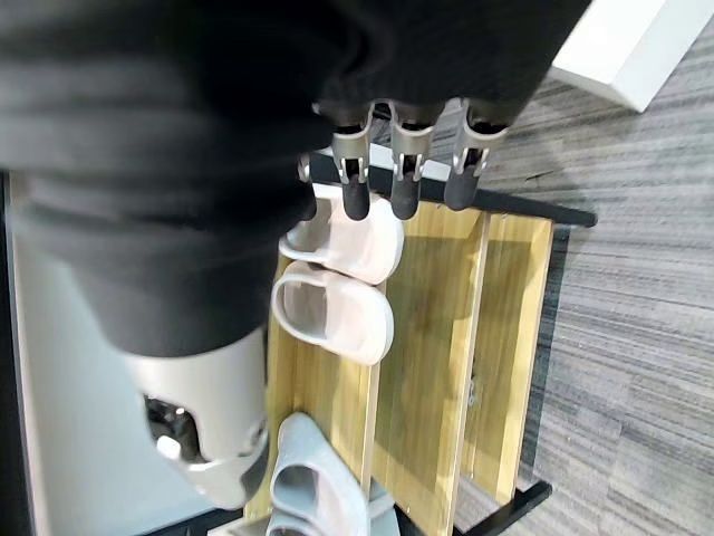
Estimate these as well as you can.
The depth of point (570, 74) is five hundred twenty-seven millimetres.
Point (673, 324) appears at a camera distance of five hundred thirty-four millimetres.
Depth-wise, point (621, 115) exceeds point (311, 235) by one hundred twenty-one millimetres.
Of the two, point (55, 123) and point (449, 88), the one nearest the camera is point (55, 123).
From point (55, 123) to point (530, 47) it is seventy-five millimetres.
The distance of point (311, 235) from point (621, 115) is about five hundred sixty-four millimetres.
